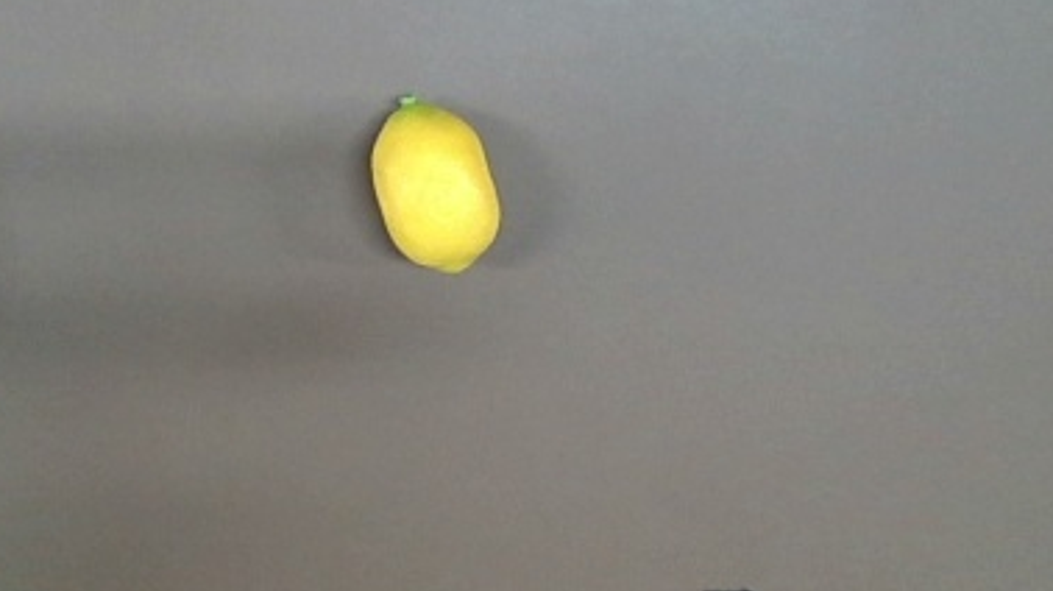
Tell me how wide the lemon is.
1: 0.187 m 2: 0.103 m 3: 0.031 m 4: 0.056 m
4: 0.056 m
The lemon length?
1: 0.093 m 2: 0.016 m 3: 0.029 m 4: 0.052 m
1: 0.093 m
